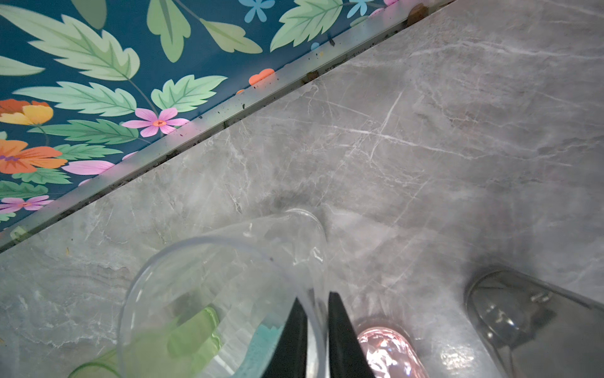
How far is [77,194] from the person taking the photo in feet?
0.99

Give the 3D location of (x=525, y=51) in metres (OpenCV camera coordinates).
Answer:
(0.179, -0.105, 0.181)

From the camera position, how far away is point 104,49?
0.514 feet

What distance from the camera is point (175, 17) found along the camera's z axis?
0.508 ft

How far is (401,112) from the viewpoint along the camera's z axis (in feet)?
0.66

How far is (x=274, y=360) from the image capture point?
0.06 m

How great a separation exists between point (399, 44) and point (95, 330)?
476mm

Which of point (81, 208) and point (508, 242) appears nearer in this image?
point (508, 242)

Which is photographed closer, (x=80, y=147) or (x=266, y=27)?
(x=266, y=27)

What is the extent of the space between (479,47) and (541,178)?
118 mm

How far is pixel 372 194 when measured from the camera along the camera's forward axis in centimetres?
20.5

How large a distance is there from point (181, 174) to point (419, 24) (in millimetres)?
291

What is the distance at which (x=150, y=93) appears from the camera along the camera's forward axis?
207mm

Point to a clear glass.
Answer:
(228, 277)

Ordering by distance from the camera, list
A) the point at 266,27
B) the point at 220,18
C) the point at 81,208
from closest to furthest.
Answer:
the point at 220,18 < the point at 266,27 < the point at 81,208

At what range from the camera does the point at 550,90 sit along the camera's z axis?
0.580 feet

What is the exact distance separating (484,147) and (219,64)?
10.08 inches

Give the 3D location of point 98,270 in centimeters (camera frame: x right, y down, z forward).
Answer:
(-28.1, 10.7, 27.4)
